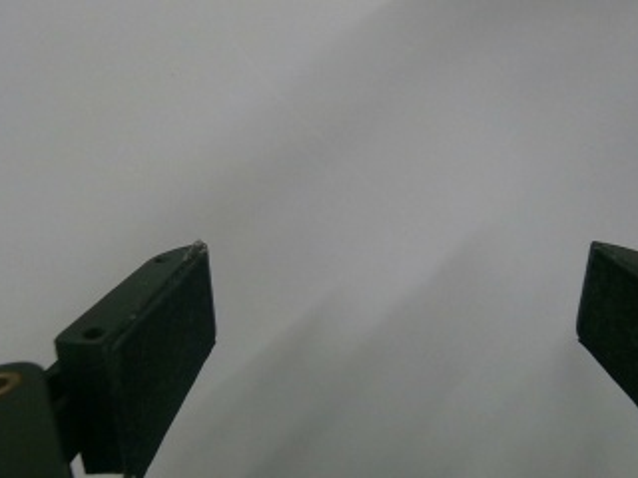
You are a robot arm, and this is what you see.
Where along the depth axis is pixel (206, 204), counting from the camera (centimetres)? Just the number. 16.3
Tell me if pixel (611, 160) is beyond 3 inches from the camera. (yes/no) yes
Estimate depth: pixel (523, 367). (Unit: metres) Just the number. 0.121
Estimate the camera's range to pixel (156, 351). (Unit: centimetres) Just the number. 7.5
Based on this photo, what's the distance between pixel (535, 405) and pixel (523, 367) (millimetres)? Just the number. 11
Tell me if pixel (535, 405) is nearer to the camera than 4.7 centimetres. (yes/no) no
